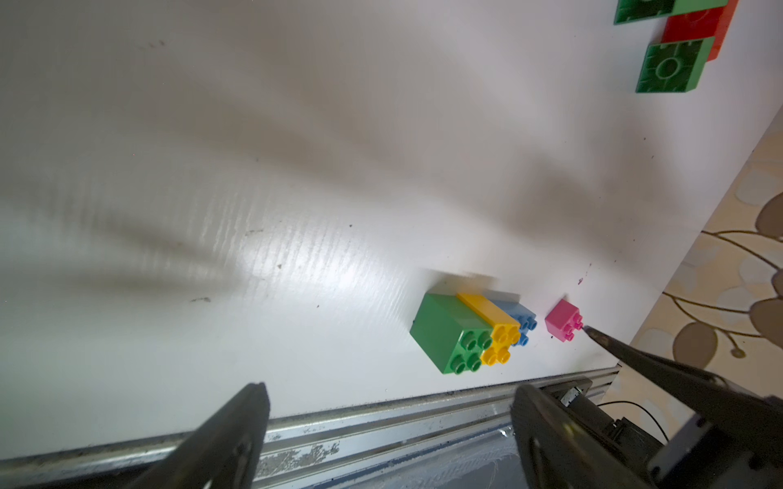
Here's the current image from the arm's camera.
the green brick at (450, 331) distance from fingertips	3in
